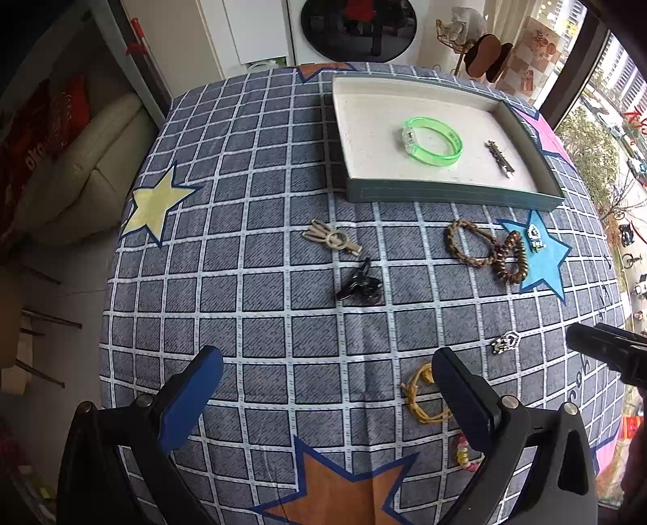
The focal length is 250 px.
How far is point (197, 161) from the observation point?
27.0cm

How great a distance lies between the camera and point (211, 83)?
1.112ft

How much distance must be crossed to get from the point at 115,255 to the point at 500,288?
17.38 inches

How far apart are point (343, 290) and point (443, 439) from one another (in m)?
0.162

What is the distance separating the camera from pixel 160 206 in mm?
251

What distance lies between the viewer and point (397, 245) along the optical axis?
22.2cm

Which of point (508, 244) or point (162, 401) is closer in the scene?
point (162, 401)

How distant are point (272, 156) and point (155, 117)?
101.6 cm

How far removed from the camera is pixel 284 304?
0.210 m

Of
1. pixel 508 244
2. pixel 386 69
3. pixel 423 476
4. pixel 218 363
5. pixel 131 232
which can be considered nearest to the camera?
pixel 218 363

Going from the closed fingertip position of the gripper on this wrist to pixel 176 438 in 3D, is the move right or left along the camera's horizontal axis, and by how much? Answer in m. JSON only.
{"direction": "left", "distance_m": 0.052}

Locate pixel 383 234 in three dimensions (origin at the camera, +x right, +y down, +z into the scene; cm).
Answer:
(5.3, -3.9, 22.7)

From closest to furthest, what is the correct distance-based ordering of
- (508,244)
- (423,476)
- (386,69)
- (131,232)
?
(423,476)
(508,244)
(131,232)
(386,69)

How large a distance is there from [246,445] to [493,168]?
412mm

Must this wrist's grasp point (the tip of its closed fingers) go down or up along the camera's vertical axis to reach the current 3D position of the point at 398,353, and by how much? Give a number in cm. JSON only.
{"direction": "down", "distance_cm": 2.9}

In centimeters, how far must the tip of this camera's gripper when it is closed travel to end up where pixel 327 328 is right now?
7.2

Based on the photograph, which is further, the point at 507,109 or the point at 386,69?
the point at 386,69

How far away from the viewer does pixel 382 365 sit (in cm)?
19.0

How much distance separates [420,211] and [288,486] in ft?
0.950

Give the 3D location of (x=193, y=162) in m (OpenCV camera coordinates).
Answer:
(-0.174, -0.149, 0.270)

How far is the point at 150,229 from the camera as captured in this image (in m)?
0.242

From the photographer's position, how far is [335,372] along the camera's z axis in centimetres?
19.0

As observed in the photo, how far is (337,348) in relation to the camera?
0.196m

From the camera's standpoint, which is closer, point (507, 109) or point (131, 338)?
point (131, 338)

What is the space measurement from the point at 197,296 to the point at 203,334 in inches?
1.50

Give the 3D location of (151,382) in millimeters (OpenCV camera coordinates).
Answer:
(-176, 107, 189)

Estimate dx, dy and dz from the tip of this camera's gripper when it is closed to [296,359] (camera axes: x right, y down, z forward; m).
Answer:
(-0.024, 0.034, 0.065)
